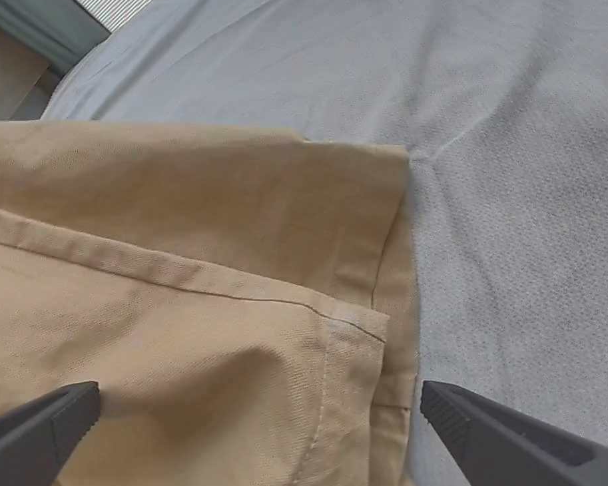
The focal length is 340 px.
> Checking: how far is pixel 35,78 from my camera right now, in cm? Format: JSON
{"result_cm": 90.7}
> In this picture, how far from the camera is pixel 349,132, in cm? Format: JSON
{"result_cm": 20.1}
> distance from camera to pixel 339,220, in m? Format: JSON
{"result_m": 0.155}
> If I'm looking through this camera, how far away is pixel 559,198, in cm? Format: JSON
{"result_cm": 12.7}
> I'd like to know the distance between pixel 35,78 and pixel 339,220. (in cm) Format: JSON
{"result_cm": 133.4}
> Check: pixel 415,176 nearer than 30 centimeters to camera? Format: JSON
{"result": true}
